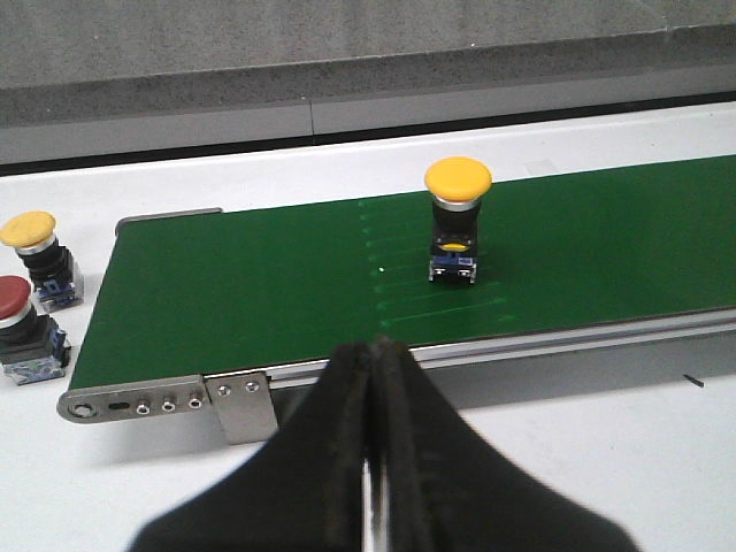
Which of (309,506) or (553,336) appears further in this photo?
(553,336)

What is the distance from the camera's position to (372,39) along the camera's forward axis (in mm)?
590

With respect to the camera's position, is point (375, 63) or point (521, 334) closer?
point (521, 334)

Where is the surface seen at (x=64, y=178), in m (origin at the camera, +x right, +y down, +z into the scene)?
(-0.315, -0.074, 0.590)

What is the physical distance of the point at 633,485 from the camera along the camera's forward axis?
32.9 centimetres

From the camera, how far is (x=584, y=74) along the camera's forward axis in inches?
23.83

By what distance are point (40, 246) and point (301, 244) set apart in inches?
7.62

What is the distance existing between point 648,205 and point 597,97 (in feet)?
0.862

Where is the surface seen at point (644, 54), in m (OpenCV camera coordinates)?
(0.289, -0.205, 0.596)

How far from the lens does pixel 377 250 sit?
39.0 centimetres

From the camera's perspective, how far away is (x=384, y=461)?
9.3cm

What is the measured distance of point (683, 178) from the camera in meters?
0.435

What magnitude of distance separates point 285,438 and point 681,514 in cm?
32.4

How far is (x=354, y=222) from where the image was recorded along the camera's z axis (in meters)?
0.413

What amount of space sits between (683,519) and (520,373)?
4.81 inches

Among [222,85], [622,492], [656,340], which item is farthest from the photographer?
[222,85]

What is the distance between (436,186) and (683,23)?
0.440m

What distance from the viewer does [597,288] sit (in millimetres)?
352

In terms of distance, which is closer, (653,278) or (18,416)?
(653,278)

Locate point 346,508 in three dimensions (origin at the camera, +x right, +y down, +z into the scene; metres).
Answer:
(-0.003, 0.030, 0.065)

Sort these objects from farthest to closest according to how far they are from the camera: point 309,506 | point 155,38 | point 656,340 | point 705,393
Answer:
point 155,38 → point 705,393 → point 656,340 → point 309,506

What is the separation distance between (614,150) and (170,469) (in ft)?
1.680

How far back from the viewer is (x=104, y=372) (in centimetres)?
32.0
